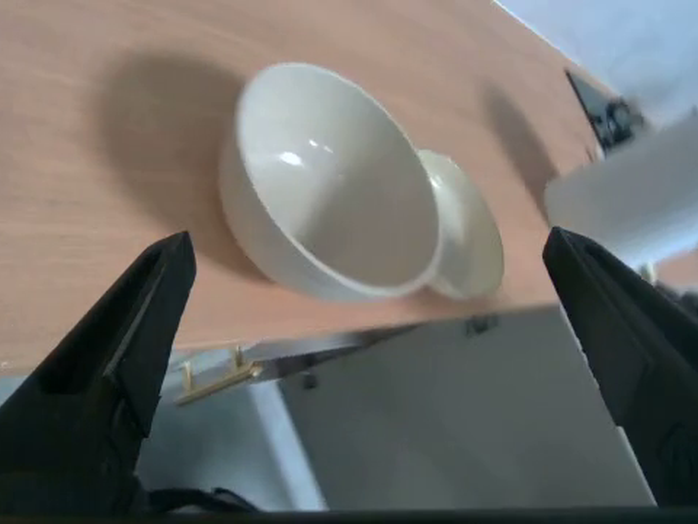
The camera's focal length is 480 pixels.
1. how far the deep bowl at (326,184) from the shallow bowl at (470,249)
Roughly 184 mm.
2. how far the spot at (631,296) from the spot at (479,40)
Roughly 687 mm.
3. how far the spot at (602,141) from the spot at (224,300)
Roughly 914 mm.
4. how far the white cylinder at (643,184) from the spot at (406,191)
Roughly 371 mm.
